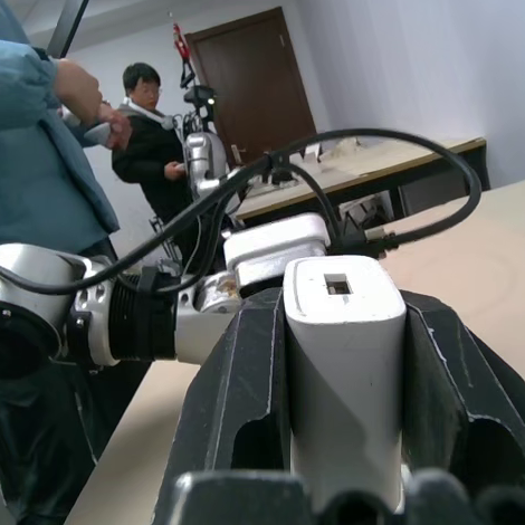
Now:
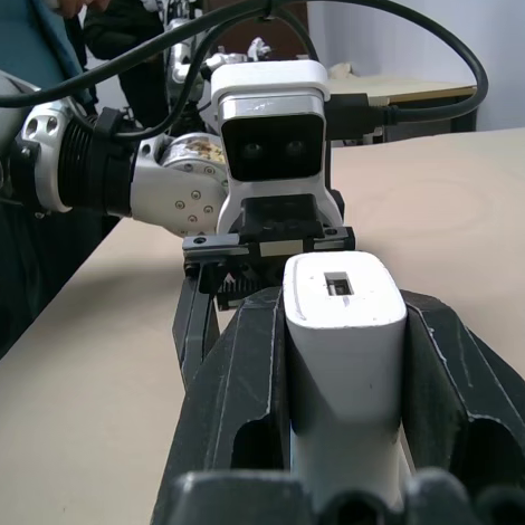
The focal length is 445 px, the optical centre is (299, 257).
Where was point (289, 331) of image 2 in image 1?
on the gripper
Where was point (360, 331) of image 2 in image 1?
moved
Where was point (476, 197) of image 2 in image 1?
[500, 269]
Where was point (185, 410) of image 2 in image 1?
on the gripper
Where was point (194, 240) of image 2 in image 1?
hidden
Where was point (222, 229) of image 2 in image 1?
hidden
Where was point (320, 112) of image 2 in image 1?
hidden
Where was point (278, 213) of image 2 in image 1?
hidden
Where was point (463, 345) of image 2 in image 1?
on the gripper
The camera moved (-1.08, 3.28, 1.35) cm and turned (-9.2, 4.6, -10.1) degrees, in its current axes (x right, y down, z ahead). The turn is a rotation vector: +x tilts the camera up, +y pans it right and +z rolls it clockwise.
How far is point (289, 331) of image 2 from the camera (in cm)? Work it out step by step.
Match in image 1: it moves with the camera, so can't triangulate
Estimated depth: about 7.7 cm
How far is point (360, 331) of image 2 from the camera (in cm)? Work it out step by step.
Match in image 1: it moved, so can't triangulate
Estimated depth: about 7.4 cm
